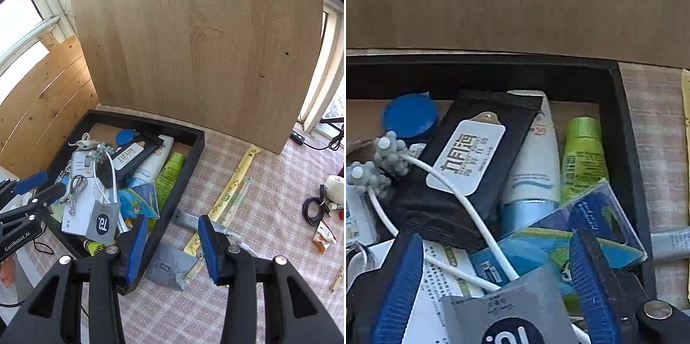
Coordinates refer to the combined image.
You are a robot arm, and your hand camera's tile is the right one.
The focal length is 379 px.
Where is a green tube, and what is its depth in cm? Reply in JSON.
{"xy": [581, 158], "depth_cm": 29.4}
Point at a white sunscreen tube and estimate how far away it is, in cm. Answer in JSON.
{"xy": [535, 165], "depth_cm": 28.2}
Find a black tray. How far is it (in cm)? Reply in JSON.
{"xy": [437, 79], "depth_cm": 33.2}
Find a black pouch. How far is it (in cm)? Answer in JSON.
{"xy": [467, 165], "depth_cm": 27.2}
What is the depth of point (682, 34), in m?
0.352
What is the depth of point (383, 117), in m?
0.342
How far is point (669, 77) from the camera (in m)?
0.376
